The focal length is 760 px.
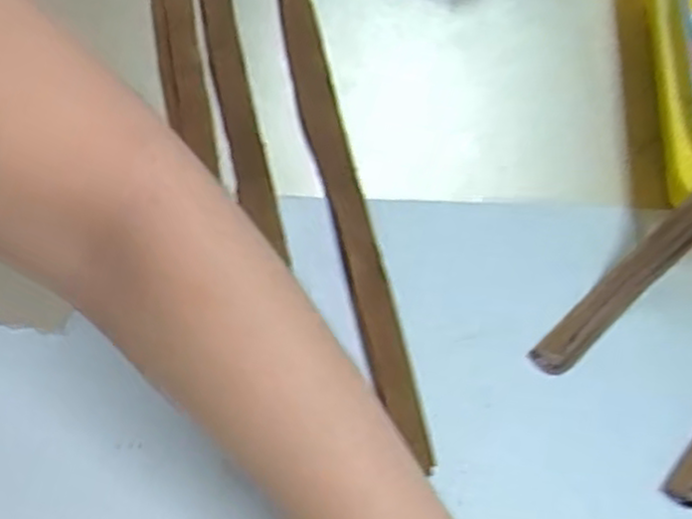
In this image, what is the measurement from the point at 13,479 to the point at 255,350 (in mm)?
143

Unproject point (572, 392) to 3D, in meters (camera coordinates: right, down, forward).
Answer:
(0.107, 0.064, 0.380)

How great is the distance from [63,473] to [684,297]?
32.2cm

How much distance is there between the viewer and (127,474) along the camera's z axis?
12.63 inches

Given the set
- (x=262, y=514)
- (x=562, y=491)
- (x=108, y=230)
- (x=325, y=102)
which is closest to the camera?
(x=108, y=230)

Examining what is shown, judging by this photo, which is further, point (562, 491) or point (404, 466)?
point (562, 491)

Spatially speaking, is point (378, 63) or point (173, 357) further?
point (378, 63)

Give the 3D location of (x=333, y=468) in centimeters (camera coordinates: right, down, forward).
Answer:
(-0.5, 7.1, 25.7)

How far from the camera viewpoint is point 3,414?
0.32 metres

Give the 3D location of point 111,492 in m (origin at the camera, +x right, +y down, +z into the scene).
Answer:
(-0.101, 0.101, 0.316)

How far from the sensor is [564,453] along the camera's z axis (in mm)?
363

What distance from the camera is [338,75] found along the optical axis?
17.66 inches

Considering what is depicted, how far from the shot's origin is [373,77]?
0.45 m

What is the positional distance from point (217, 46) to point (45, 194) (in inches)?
9.43

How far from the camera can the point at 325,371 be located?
10.54 inches

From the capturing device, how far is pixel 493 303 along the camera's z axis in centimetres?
39.4

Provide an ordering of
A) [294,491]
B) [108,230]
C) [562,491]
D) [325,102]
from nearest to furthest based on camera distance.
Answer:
[108,230]
[294,491]
[562,491]
[325,102]

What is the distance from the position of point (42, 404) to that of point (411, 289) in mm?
187

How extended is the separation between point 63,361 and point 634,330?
0.28 metres

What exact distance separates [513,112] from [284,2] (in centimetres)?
15.2

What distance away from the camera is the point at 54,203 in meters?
0.22

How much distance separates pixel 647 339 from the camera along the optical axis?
0.40 m
